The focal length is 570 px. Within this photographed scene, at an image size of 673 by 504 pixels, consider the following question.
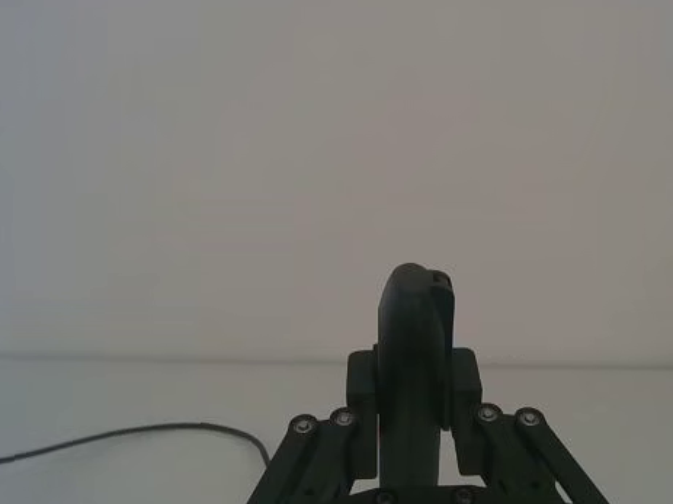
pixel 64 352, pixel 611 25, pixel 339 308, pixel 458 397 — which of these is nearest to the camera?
pixel 458 397

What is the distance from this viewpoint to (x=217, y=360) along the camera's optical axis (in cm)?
57.2

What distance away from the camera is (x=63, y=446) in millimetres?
465

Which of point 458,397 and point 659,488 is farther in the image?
point 659,488

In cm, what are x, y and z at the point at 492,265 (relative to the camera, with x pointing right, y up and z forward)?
(14.0, -1.2, 50.3)

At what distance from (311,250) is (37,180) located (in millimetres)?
269

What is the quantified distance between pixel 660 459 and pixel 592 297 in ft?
0.540

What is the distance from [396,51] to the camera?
1.473 ft

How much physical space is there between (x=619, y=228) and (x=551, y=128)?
10.5 centimetres

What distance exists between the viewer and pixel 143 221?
0.565 m

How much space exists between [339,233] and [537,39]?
0.757 ft

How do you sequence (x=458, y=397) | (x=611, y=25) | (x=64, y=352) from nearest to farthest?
1. (x=458, y=397)
2. (x=611, y=25)
3. (x=64, y=352)

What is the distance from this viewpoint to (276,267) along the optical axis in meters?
0.554

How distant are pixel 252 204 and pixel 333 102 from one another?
123 mm

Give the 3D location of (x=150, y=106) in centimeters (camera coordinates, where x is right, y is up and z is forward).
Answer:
(-16.1, 12.6, 51.4)

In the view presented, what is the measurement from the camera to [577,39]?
417 millimetres

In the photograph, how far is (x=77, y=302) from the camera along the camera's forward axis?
2.027 feet

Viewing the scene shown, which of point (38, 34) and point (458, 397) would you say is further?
point (38, 34)

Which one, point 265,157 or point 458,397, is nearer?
point 458,397

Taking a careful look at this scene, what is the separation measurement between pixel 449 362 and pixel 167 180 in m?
0.438

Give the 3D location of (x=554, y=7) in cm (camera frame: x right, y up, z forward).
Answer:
(16.2, 18.2, 41.2)

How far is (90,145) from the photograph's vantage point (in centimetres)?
54.1

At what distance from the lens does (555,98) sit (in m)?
0.436
